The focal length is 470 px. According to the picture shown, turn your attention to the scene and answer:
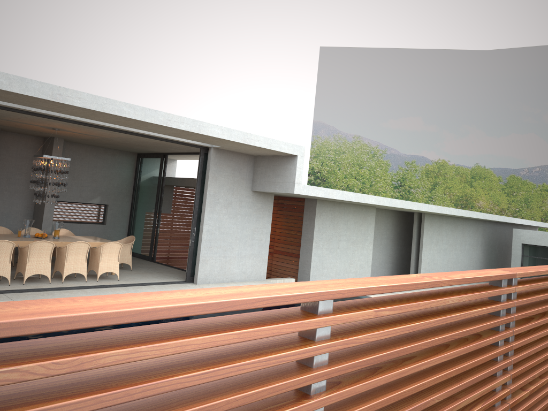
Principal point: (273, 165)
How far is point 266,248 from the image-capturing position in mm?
12737

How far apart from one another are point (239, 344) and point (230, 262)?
10.6 meters

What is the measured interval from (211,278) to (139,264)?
2.91 meters

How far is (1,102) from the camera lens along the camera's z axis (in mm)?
8112

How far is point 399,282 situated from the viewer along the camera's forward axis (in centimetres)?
191

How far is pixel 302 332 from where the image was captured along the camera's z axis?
159cm

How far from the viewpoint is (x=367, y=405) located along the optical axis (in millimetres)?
1712

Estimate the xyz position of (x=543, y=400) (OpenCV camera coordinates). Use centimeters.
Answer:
(195, 170, 343)

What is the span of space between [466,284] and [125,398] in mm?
22917

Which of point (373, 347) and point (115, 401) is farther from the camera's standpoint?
point (373, 347)

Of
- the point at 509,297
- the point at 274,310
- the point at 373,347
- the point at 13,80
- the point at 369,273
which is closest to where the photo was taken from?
the point at 274,310

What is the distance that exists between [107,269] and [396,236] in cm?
1364

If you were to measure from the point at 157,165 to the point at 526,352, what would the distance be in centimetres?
1259

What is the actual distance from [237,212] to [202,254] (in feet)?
4.77

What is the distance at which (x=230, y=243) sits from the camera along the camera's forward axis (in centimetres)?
1183

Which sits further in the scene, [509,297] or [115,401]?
[509,297]

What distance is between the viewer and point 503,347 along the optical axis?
2756mm

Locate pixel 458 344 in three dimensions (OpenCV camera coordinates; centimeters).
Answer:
(93, 90, 238)

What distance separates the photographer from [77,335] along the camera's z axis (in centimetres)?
109

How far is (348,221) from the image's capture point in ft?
50.7

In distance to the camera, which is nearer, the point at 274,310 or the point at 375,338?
the point at 274,310

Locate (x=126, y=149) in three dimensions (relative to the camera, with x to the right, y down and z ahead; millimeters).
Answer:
(-4435, -502, 14173)

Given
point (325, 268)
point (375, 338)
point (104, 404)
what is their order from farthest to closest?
point (325, 268)
point (375, 338)
point (104, 404)
